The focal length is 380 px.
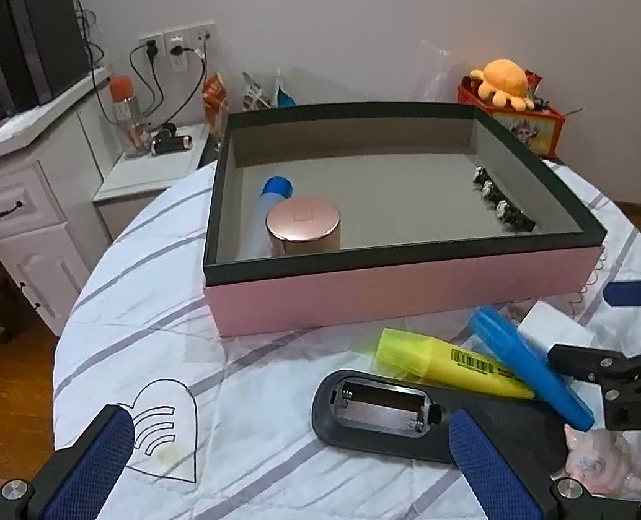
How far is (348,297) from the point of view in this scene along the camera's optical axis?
22.5 centimetres

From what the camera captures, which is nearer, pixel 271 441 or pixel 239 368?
pixel 271 441

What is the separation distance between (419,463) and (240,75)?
3.895 ft

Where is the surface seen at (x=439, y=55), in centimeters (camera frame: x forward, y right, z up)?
(98.9, 36.2, 61.6)

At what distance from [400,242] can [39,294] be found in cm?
107.7

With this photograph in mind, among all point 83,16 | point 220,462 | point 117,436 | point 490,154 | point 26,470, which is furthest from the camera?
point 83,16

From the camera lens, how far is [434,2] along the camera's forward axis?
3.160ft

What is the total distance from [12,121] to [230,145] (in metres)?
0.795

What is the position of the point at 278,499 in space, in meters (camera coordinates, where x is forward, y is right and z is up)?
(0.157, -0.019, -0.115)

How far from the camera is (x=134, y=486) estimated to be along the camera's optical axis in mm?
157

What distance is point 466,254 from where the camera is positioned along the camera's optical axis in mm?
216

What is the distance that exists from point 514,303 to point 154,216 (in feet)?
1.040

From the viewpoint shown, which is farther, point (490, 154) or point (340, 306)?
point (490, 154)

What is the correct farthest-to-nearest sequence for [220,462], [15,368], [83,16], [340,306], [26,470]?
[15,368] → [83,16] → [26,470] → [340,306] → [220,462]

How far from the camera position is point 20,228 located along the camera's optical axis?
2.425 ft

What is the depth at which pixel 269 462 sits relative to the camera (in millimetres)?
172

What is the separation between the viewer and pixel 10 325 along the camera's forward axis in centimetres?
110.4

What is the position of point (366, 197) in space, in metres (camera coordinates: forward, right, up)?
(0.338, 0.041, 0.056)

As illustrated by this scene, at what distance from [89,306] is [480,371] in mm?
275

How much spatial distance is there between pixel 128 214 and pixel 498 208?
93.6 centimetres

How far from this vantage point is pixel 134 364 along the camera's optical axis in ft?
0.698

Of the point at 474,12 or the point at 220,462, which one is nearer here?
the point at 220,462

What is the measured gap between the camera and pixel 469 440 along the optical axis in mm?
95
